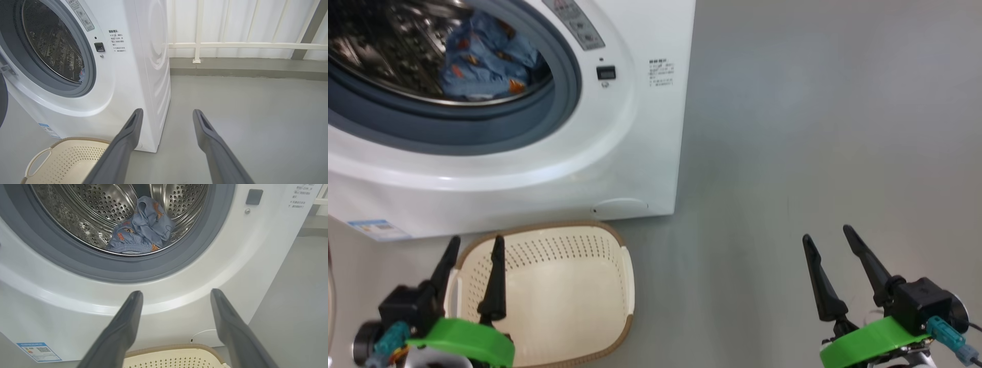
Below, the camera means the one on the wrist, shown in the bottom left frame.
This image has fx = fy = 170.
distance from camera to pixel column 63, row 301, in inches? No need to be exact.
About 13 in
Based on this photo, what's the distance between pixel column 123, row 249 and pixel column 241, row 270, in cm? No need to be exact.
About 26 cm
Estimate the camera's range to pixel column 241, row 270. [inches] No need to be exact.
About 12 in
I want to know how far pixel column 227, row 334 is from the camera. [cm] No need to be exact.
About 7 cm
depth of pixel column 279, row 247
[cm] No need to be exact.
About 27 cm
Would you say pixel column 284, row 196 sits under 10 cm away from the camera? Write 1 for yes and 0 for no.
0
